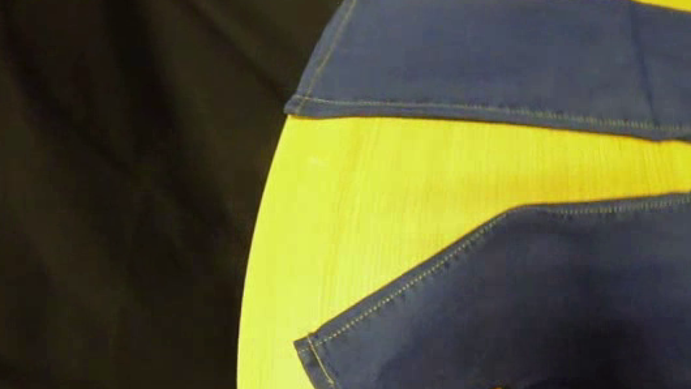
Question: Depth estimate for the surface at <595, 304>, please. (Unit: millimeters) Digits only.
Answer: 193

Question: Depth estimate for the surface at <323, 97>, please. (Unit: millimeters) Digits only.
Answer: 316

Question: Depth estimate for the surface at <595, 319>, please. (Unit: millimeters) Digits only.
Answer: 190

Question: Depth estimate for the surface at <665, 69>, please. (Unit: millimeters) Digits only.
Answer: 256

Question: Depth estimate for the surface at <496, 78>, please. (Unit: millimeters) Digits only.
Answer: 288

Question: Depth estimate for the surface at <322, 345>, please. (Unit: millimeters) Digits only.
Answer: 229

